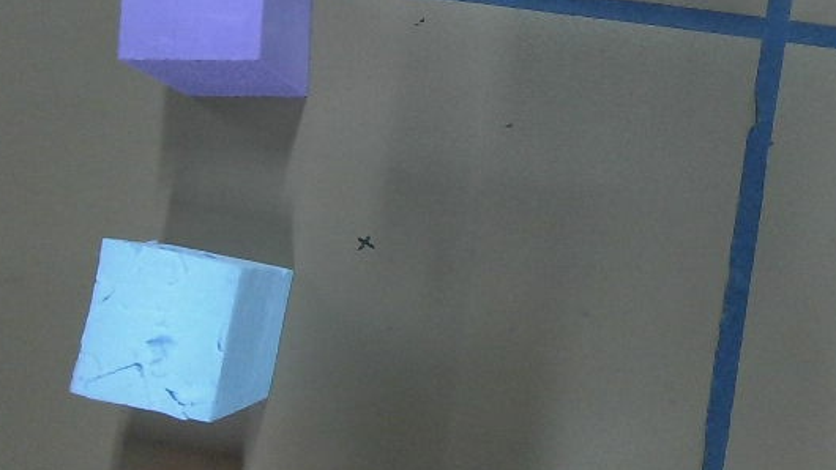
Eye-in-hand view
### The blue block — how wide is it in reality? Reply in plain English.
0.079m or so.

